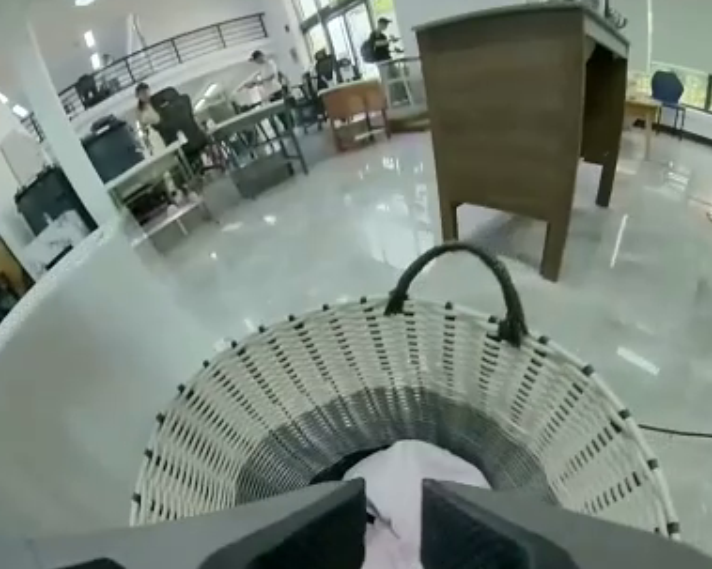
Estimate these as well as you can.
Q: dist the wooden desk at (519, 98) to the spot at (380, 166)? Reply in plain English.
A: The spot at (380, 166) lies at a distance from the wooden desk at (519, 98) of about 6.5 ft.
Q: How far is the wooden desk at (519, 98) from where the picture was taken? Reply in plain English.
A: Along the camera's viewing axis, the wooden desk at (519, 98) is 2.0 ft out.
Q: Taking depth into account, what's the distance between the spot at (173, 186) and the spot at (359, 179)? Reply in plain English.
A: The vector from the spot at (173, 186) to the spot at (359, 179) has a length of 6.7 ft.
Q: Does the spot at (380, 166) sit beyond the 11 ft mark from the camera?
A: No
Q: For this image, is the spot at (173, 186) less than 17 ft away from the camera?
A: Yes
